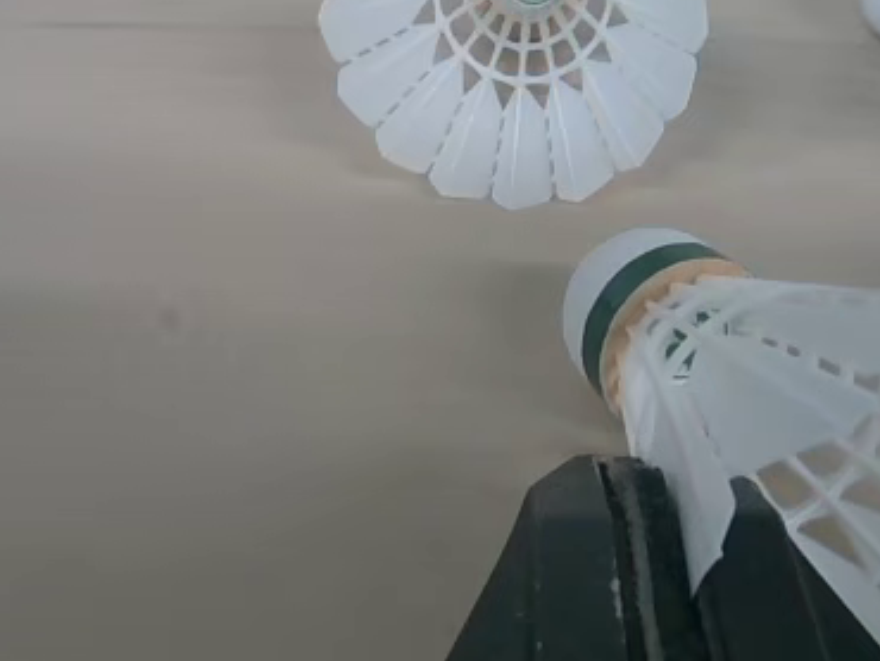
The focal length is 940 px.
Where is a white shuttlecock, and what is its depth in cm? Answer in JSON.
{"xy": [514, 13], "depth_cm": 16.8}
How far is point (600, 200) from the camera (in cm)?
18.4
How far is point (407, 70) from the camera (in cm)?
16.9
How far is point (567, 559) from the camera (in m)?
0.069
